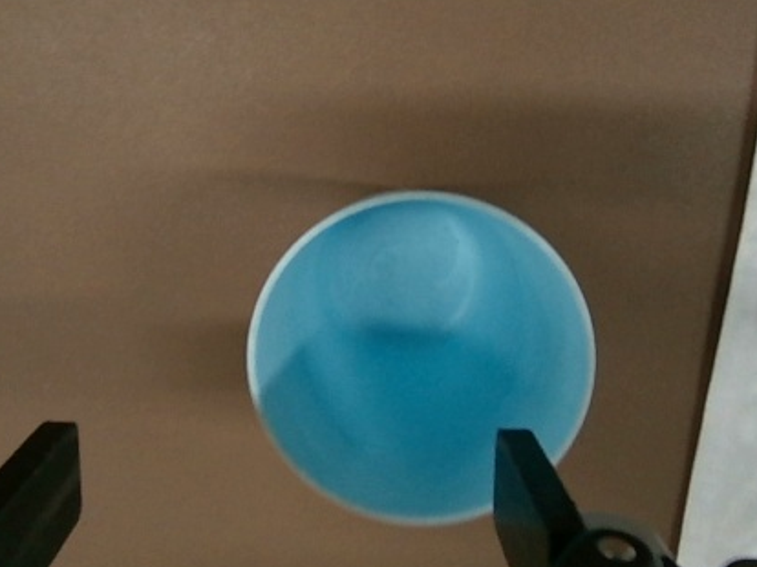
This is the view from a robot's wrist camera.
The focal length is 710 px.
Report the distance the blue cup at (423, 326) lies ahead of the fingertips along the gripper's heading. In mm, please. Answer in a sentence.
In the pointing direction, the distance still to close between the jaws and the blue cup at (423, 326) is 76 millimetres.
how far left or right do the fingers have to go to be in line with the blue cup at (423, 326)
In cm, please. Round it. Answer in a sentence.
Lining my fingers up with the blue cup at (423, 326) takes a sideways move of 4 centimetres right.
